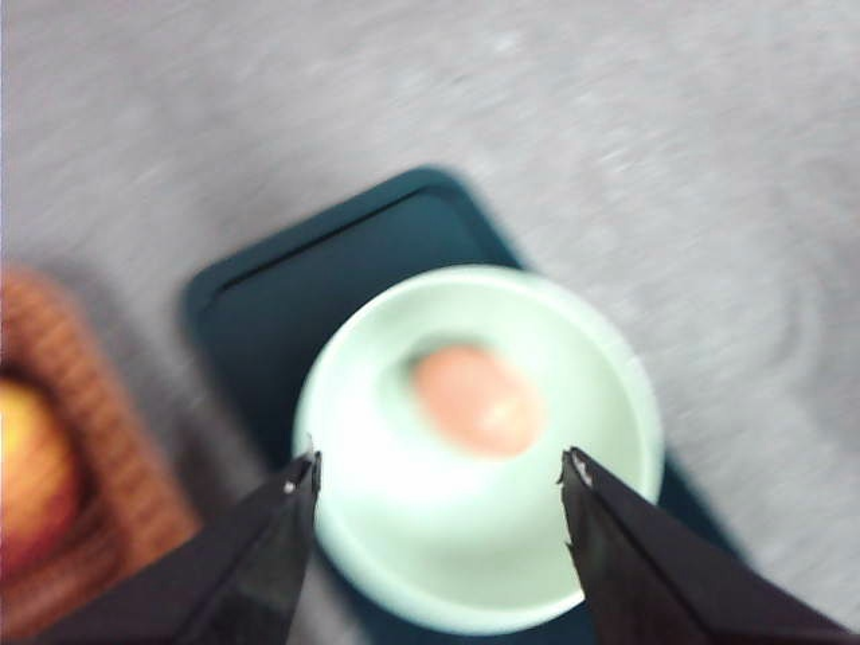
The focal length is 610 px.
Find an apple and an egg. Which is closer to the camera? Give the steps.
Apple: pixel (43, 476), depth ~ 21.1 cm
Egg: pixel (479, 402), depth ~ 28.6 cm
Compare the depths: 21.1 < 28.6
Closer: apple
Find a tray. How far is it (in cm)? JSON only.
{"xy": [264, 308], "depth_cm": 30.1}
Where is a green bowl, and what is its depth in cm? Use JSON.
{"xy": [449, 536], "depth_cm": 26.3}
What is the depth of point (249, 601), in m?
0.092
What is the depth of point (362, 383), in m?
0.262
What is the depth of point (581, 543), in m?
0.117
